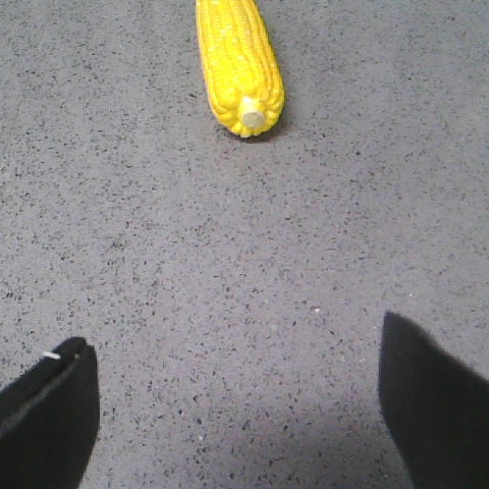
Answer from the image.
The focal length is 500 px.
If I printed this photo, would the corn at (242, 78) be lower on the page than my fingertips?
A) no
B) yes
A
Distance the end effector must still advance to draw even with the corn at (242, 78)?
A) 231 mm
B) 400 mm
A
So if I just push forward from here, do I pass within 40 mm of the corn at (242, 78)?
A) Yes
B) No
B
